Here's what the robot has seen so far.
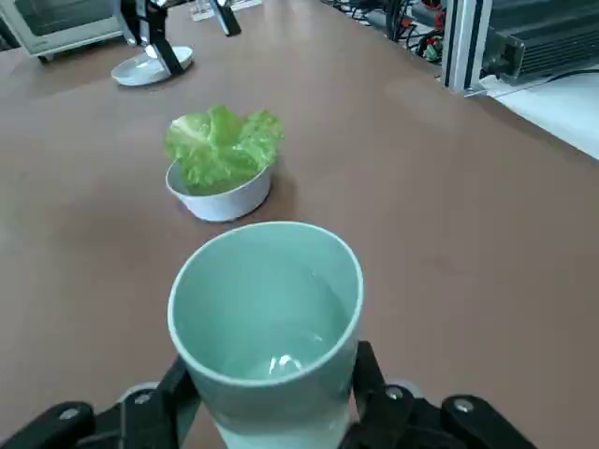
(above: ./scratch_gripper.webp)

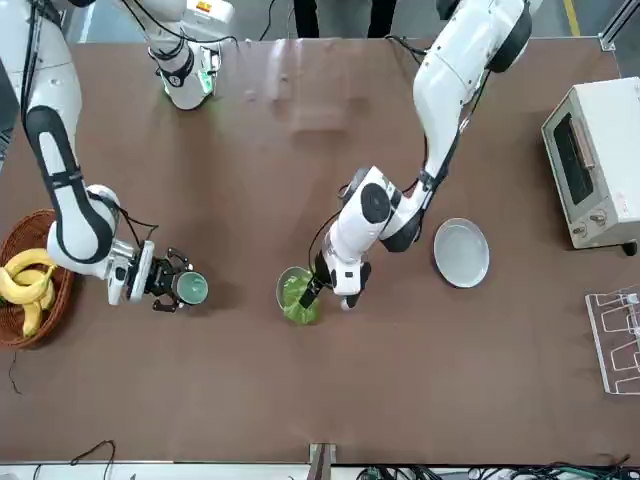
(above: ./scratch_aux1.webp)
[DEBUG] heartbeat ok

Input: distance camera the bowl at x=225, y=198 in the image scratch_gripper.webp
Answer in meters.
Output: about 0.361 m
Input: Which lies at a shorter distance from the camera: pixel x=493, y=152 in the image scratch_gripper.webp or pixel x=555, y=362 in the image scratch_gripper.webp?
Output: pixel x=555, y=362 in the image scratch_gripper.webp
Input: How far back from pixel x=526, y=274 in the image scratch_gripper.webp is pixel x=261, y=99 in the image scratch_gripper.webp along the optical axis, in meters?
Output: about 0.319 m
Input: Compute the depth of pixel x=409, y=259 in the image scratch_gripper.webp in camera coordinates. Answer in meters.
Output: about 0.320 m
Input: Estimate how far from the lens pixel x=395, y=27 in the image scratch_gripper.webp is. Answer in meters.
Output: about 0.729 m
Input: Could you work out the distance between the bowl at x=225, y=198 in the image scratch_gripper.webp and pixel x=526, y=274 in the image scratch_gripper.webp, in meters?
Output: about 0.275 m
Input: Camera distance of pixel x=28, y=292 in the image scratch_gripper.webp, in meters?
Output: about 0.370 m
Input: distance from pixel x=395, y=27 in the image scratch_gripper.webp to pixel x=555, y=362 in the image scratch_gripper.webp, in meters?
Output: about 0.696 m
